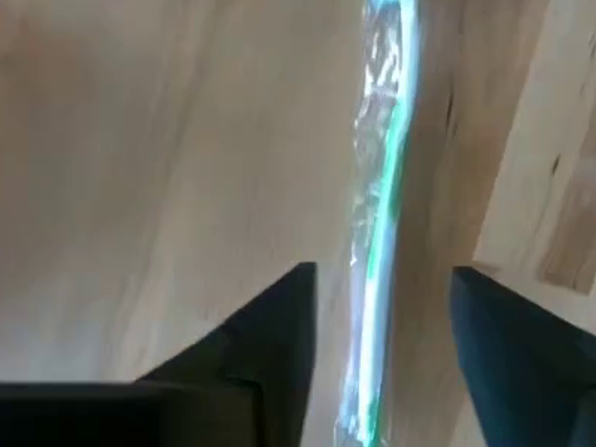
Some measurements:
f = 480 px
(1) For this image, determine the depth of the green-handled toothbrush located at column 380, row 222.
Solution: I'd estimate 6.3 inches.
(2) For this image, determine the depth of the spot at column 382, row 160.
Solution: I'd estimate 6.6 inches.
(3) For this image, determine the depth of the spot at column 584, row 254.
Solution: I'd estimate 6.4 inches.
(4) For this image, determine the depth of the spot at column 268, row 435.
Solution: I'd estimate 2.6 inches.
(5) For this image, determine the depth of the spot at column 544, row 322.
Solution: I'd estimate 2.9 inches.
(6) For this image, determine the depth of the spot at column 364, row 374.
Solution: I'd estimate 6.3 inches.
